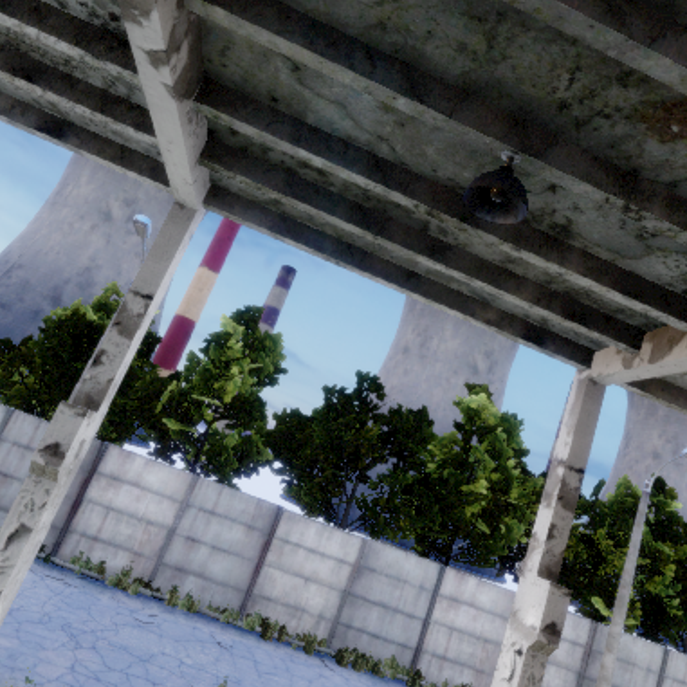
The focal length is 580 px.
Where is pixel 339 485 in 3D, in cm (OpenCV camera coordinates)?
(-6, 530, 2179)

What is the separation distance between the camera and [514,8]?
3.72m

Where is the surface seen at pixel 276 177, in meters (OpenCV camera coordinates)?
(-0.73, -1.89, 6.54)

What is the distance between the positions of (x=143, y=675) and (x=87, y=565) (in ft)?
21.8

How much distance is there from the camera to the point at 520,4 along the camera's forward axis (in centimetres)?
337

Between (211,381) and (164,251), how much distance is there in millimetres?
14380

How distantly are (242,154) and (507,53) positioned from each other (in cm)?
338

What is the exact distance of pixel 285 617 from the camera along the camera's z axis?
1917cm

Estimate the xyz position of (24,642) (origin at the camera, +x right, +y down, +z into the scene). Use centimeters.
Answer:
(-644, 606, 1230)

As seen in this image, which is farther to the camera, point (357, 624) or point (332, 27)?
point (357, 624)

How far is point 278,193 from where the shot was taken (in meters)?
6.54

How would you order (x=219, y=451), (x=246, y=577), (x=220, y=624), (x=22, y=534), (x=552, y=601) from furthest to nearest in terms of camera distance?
1. (x=219, y=451)
2. (x=246, y=577)
3. (x=220, y=624)
4. (x=552, y=601)
5. (x=22, y=534)

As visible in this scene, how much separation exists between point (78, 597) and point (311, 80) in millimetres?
15714

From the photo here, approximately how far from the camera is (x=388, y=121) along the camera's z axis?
519 cm

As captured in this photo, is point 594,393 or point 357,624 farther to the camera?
point 357,624

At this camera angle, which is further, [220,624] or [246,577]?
[246,577]

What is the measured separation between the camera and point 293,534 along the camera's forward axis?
1949 cm

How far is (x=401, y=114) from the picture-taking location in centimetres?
505

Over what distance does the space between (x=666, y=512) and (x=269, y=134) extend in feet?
88.6

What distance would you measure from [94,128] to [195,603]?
605 inches

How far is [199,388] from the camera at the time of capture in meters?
22.6

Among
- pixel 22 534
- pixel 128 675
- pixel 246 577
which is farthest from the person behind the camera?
pixel 246 577

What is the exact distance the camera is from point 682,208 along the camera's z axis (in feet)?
15.3
